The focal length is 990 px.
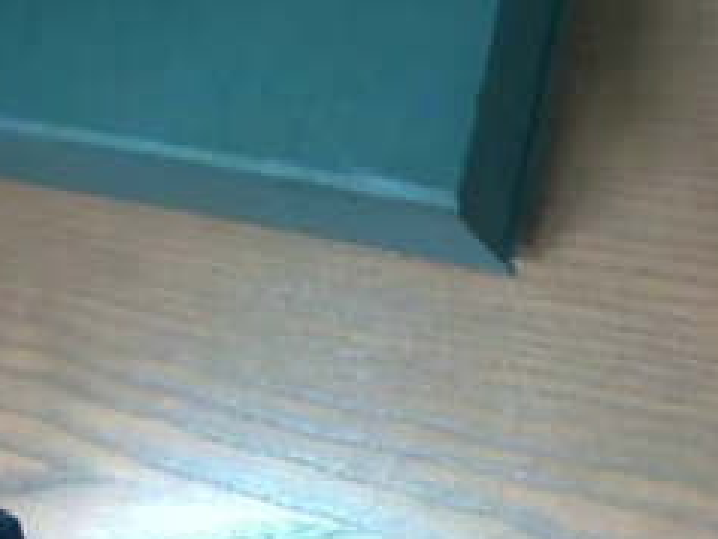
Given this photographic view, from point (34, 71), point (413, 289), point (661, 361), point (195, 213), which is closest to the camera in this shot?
point (34, 71)

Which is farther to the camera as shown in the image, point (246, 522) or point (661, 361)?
point (246, 522)

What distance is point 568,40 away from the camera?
280mm

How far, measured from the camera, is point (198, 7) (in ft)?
0.693

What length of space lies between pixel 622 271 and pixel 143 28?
139 millimetres

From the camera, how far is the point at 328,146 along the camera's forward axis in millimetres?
198

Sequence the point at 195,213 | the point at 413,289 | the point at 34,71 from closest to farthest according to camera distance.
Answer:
the point at 34,71 → the point at 413,289 → the point at 195,213

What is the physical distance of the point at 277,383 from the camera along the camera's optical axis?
290 mm

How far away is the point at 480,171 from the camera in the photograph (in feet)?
0.680

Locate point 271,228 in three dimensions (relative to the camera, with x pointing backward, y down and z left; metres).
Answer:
(-0.297, -0.012, 0.025)

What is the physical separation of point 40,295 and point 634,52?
0.633 feet

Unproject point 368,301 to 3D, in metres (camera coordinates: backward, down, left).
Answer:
(-0.286, 0.009, -0.004)

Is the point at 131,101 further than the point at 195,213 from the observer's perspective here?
No

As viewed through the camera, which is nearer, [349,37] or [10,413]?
[349,37]

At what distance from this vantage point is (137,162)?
0.222 metres

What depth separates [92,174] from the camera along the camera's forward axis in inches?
10.42

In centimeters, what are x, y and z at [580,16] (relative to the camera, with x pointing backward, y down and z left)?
(-28.0, -7.4, -6.5)

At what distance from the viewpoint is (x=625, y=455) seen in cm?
26.0

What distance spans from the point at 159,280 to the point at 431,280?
8.3 centimetres

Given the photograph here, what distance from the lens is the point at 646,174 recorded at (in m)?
0.269

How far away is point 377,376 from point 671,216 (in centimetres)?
9.4

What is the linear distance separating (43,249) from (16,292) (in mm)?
15

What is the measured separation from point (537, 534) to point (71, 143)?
0.503 feet
